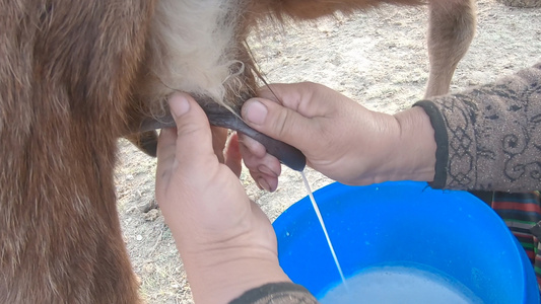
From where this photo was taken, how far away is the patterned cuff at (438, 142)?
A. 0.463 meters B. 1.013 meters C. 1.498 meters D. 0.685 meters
D. 0.685 meters
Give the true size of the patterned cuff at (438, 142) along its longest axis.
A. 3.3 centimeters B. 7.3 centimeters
B. 7.3 centimeters
